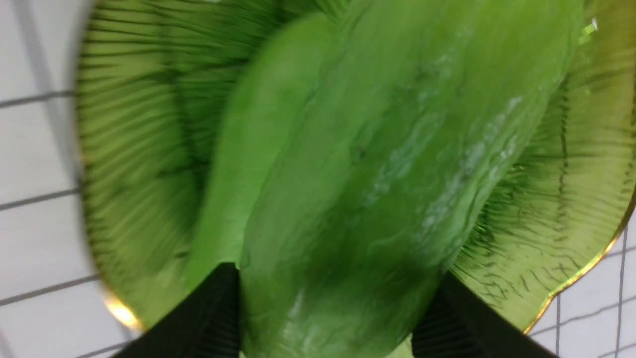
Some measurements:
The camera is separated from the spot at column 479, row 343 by 0.08 metres.
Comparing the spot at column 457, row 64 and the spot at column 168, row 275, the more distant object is the spot at column 168, row 275.
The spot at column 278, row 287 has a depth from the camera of 0.09 metres.
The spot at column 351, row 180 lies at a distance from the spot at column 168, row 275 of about 0.14 metres.
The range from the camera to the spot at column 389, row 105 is 0.08 metres.
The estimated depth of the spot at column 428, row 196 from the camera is 0.08 metres.
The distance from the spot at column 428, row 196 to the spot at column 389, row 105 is 0.02 metres.
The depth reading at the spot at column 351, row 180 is 0.08 metres.
